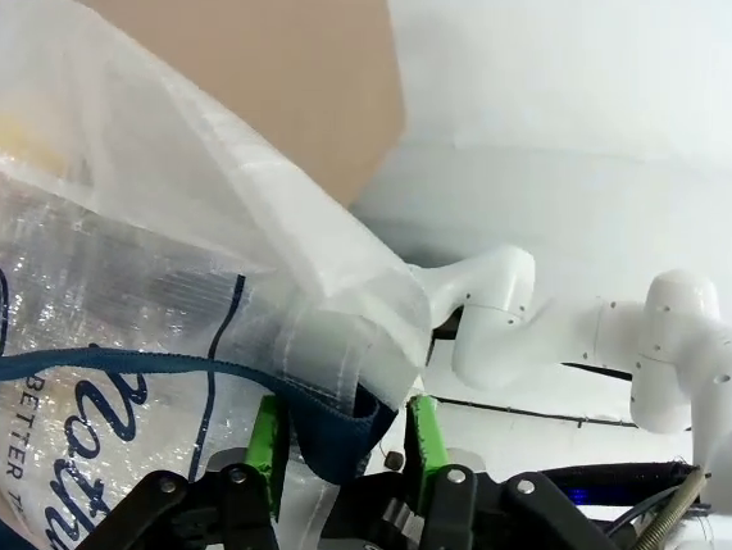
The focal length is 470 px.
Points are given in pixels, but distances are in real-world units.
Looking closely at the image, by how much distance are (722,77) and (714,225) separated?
1.236 ft

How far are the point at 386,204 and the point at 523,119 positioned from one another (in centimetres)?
47.9

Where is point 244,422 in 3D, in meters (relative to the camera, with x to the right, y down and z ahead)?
(-0.043, 0.052, 0.157)

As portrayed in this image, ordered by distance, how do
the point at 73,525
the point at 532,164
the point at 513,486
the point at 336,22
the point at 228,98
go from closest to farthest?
the point at 513,486 < the point at 73,525 < the point at 228,98 < the point at 336,22 < the point at 532,164

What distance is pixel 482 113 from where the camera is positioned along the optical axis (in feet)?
3.36

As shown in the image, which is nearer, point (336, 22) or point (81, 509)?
point (81, 509)

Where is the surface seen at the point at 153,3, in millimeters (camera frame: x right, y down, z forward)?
(-169, -217, 301)

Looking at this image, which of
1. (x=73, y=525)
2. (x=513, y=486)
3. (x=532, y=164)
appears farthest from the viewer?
(x=532, y=164)

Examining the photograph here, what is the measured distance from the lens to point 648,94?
80.4 cm

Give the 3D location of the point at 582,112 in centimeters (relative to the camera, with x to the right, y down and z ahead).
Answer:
(47.8, -36.0, 91.1)

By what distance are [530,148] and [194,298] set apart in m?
1.03

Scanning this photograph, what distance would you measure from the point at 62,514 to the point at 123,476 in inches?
1.15

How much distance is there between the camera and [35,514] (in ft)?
0.39

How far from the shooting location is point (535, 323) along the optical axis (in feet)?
2.09

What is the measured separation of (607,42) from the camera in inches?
30.07

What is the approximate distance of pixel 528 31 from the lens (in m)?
0.82

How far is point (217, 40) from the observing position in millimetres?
373

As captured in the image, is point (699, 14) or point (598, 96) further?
point (598, 96)

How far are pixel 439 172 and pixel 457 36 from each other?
37.8 cm

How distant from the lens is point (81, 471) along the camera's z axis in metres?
0.14

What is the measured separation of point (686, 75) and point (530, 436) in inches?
42.93

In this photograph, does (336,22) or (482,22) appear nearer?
(336,22)

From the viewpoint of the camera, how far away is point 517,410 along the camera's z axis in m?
1.35
